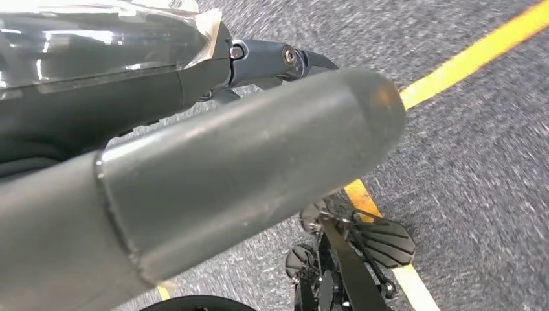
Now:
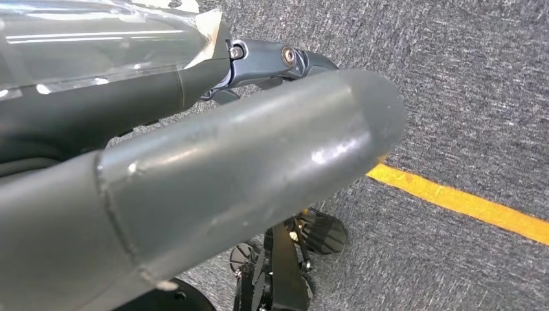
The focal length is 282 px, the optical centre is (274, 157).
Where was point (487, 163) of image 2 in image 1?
out of view
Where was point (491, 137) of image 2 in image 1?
out of view
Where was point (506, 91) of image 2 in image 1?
out of view
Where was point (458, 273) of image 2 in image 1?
out of view
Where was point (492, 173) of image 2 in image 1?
out of view
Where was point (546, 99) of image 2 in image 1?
out of view
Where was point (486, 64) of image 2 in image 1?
out of view
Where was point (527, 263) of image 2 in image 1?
out of view
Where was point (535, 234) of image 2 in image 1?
out of view
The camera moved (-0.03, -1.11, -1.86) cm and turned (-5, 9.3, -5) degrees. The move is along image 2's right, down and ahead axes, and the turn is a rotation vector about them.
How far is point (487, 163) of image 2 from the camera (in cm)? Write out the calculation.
Same point in image 1: out of view, so can't triangulate
Estimated depth ≈ 27.6 cm
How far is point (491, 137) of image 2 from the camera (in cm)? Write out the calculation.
Same point in image 1: out of view, so can't triangulate
Estimated depth ≈ 27.1 cm
